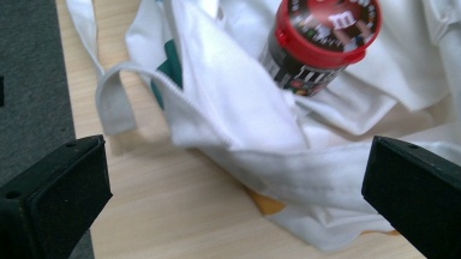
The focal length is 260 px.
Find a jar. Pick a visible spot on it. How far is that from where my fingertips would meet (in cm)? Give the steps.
Where the fingertips would meet: at (239, 161), depth ≈ 11.4 cm
Jar: at (316, 41), depth ≈ 15.9 cm
Forward = object depth − fingertip depth = 15.9 − 11.4 = 4.5 cm
Right of the fingertips ≈ 5.1 cm
Down from the fingertips ≈ -7.1 cm
Total distance = √(forward² + right² + down²) = √(4.5² + 5.1² + (-7.1)²) = 9.8 cm
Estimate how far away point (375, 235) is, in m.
0.209
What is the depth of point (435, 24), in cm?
18.8
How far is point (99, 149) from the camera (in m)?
0.084
